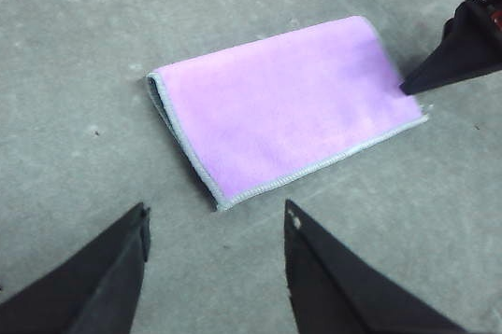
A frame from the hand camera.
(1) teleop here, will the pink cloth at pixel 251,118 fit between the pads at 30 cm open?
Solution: yes
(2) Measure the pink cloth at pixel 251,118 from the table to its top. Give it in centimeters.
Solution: 1.7 cm
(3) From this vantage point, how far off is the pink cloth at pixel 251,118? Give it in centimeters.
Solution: 34.4 cm
